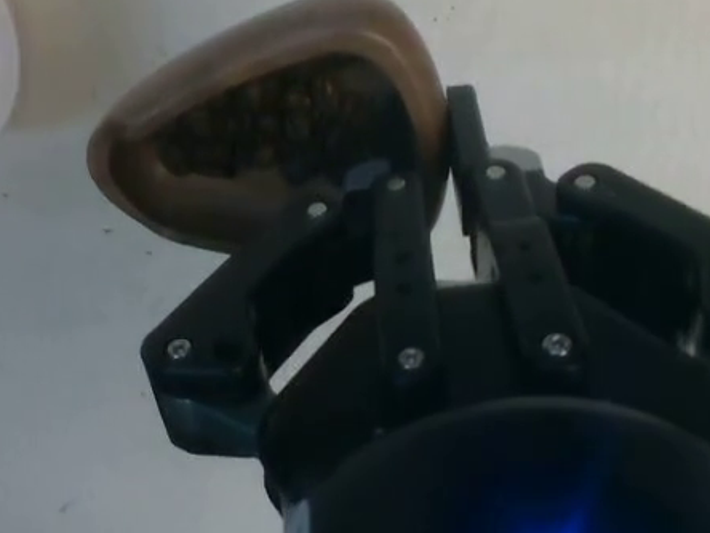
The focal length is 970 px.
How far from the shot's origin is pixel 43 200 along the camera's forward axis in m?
0.46

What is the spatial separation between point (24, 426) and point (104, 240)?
0.475 feet

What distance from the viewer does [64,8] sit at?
1.334ft

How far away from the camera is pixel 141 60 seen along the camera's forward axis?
42.5cm

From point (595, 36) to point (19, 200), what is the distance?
0.28 m

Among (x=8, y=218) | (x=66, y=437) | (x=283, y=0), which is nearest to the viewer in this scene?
(x=283, y=0)

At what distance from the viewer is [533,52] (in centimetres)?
44.5

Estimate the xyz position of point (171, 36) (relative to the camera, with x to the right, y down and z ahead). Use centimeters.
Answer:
(-7.9, -10.0, 41.9)

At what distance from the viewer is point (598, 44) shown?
1.464 feet

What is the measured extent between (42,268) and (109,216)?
0.05 meters

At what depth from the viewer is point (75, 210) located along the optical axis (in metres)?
0.47

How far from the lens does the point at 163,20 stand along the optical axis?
1.361 ft

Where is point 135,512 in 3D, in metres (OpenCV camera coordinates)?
(-0.140, 0.157, 0.615)

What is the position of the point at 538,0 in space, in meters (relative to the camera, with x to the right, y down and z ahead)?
(0.079, -0.115, 0.430)

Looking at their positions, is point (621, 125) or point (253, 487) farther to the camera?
point (253, 487)

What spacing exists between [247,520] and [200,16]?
348 millimetres

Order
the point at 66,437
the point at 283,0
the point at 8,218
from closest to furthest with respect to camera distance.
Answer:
the point at 283,0 < the point at 8,218 < the point at 66,437

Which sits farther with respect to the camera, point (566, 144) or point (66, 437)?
point (66, 437)

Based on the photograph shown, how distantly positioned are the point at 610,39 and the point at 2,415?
381 mm

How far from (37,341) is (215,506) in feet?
0.57

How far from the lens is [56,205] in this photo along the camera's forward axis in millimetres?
466

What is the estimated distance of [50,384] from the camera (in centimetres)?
53.9

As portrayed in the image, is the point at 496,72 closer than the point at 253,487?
Yes
